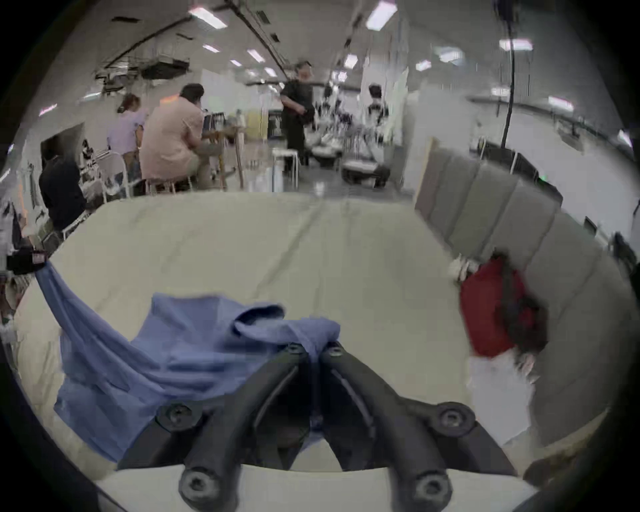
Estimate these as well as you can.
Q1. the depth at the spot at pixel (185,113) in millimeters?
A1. 820 mm

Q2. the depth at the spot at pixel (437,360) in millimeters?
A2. 314 mm

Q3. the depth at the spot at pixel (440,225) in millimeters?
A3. 700 mm

